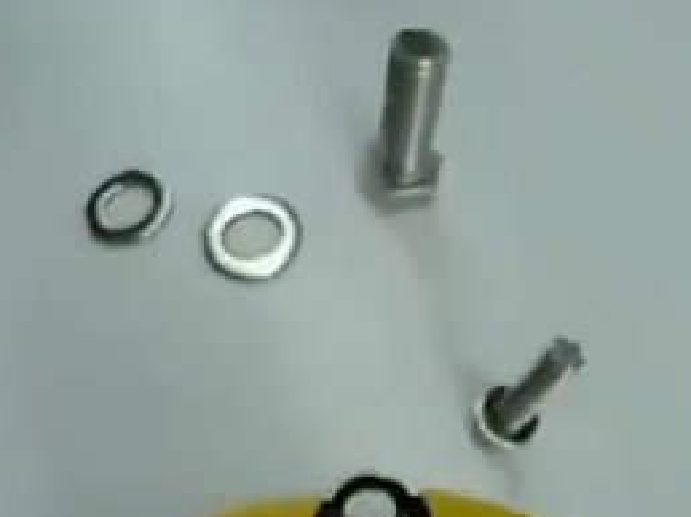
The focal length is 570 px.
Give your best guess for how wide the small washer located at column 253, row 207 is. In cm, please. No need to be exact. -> ~3 centimeters.
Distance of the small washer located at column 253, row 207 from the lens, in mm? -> ~214 millimeters.
